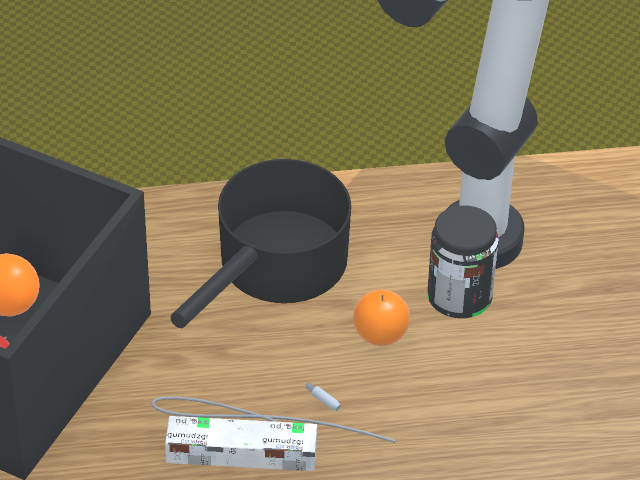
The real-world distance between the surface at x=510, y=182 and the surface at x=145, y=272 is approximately 0.48 m.
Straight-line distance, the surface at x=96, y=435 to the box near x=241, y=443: 0.19 m.
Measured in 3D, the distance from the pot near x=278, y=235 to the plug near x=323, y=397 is 0.29 m.
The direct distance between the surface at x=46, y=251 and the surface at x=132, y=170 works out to 1.40 m.
